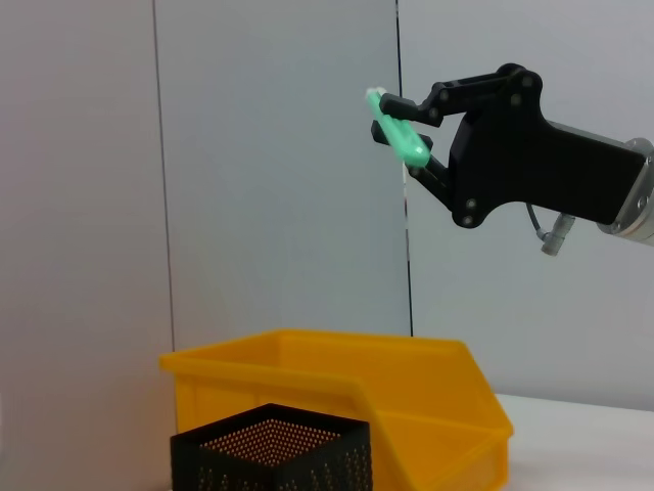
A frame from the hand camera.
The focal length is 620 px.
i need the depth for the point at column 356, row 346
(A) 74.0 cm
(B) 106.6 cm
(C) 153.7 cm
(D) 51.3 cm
D
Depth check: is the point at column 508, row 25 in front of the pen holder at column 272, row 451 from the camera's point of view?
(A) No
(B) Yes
A
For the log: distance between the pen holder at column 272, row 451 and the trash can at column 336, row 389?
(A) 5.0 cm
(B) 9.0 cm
A
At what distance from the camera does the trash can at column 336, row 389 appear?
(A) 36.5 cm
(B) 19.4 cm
A
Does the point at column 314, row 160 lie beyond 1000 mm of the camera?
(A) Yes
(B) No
B
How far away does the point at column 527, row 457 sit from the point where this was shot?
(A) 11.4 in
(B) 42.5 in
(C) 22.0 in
C
